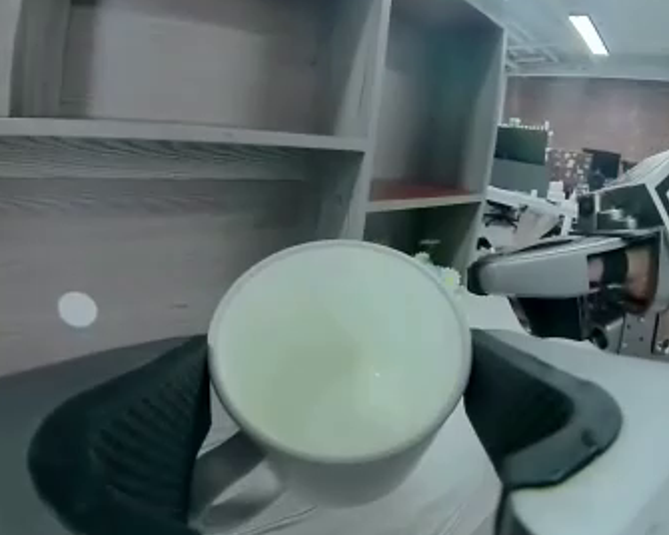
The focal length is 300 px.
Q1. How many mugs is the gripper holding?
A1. The gripper is holding one mug.

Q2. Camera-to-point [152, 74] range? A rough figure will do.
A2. 0.25 metres.

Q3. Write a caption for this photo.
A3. A gripper holds a mug in front of wooden shelving, with a robot arm and an office in the background.

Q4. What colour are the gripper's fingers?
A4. The gripper's fingers are black.

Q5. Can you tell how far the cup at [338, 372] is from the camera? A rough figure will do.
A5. 0.09 metres.

